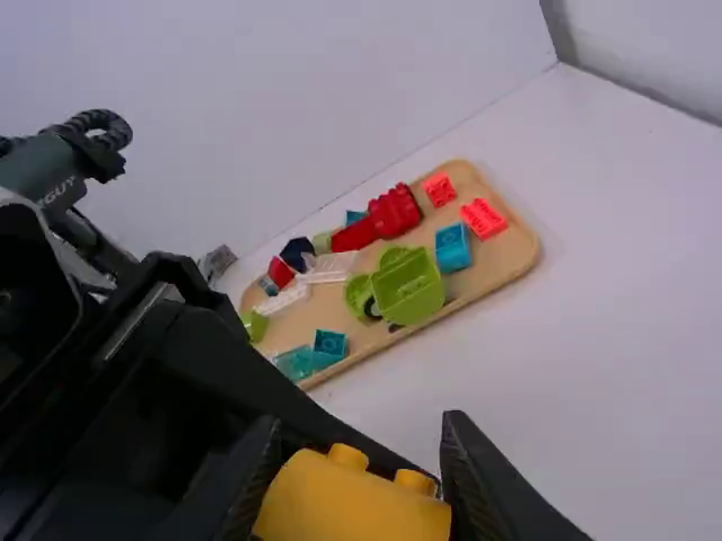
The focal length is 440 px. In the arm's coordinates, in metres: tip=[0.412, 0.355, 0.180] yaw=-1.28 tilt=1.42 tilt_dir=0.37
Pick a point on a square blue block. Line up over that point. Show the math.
Square blue block: at (454, 249)
Going straight down, the gripper lands at: (397, 469)
Error right in the image ≈ -0.001 m
Error up in the image ≈ 0.324 m
Image right, in the arm's axes = (cos(yaw), sin(yaw)) = (cos(-1.28), sin(-1.28)) = (0.287, -0.958)
Image up, in the arm's axes = (-sin(yaw), cos(yaw)) = (0.958, 0.287)
Move = error right × image right + error up × image up = -0.001 × (0.287, -0.958) + 0.324 × (0.958, 0.287) = (0.310, 0.094) m
New position = tip + move = (0.412, 0.355) + (0.310, 0.094) = (0.722, 0.449) m
Length of the move = √(0.310² + 0.094²) = 0.324 m
Already lined up (within 0.02 m)? 0.324 ≥ 0.02, so no
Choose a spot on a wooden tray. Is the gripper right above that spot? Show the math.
Wooden tray: at (504, 254)
Going straight down, the gripper lands at: (397, 469)
Error right in the image ≈ 0.042 m
Error up in the image ≈ 0.307 m
Image right, in the arm's axes = (cos(yaw), sin(yaw)) = (cos(-1.28), sin(-1.28)) = (0.287, -0.958)
Image up, in the arm's axes = (-sin(yaw), cos(yaw)) = (0.958, 0.287)
Move = error right × image right + error up × image up = 0.042 × (0.287, -0.958) + 0.307 × (0.958, 0.287) = (0.306, 0.048) m
New position = tip + move = (0.412, 0.355) + (0.306, 0.048) = (0.718, 0.403) m
Length of the move = √(0.306² + 0.048²) = 0.310 m
Lined up (within 0.02 m)? 0.310 ≥ 0.02, so no
